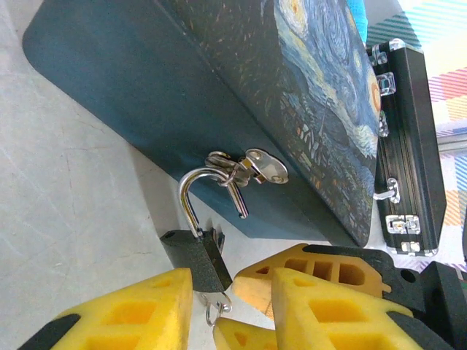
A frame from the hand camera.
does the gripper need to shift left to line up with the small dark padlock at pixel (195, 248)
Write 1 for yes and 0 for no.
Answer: 1
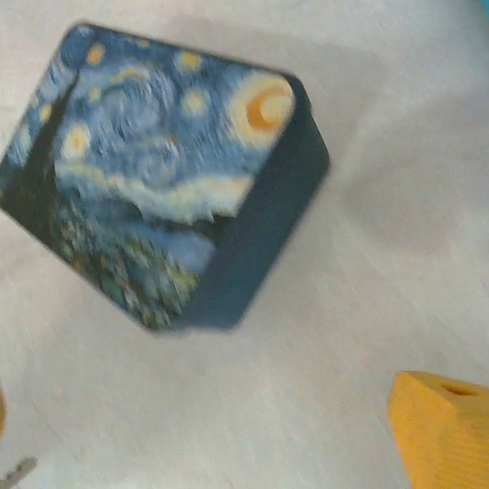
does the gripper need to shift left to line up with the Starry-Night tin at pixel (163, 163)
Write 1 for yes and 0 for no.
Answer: 1
